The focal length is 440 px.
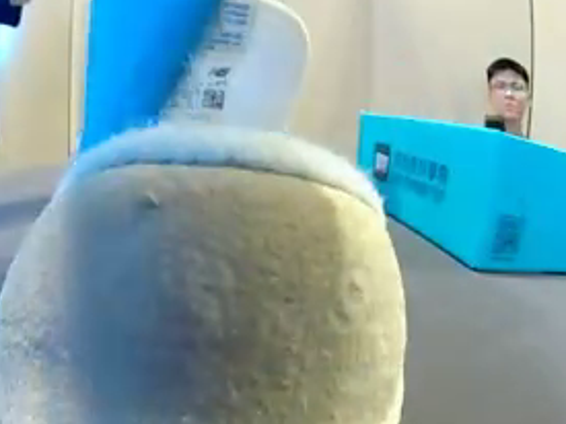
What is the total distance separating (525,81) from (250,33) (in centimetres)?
161.8

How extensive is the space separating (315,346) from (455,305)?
0.311m

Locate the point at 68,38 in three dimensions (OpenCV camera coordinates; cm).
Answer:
(-93.8, -85.2, 173.2)

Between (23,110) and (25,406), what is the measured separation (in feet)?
6.866

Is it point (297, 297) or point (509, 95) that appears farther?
point (509, 95)

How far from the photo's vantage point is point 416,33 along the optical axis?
1.793 metres

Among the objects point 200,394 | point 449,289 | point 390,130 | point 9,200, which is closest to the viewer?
point 200,394

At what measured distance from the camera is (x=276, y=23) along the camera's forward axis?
15.7 centimetres

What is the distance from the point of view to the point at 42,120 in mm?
1774

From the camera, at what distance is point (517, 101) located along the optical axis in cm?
140.9

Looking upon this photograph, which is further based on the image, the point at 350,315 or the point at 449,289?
the point at 449,289

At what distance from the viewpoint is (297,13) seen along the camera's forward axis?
5.397 feet

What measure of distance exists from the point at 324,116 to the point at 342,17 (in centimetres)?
45.4

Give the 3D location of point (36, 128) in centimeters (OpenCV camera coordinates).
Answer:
(-112.5, -43.0, 176.9)

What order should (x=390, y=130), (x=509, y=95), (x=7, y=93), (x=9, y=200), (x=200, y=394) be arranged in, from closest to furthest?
1. (x=200, y=394)
2. (x=9, y=200)
3. (x=390, y=130)
4. (x=509, y=95)
5. (x=7, y=93)

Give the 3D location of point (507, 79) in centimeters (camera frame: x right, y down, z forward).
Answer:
(84.0, -50.2, 139.3)

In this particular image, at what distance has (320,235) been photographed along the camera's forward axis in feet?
0.182

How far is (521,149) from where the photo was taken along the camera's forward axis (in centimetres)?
39.7

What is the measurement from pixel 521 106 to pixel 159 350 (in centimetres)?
171.2

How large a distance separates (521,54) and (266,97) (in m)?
2.049

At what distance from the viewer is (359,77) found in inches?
72.59

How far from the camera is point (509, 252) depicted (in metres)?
0.423

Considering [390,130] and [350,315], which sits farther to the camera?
[390,130]
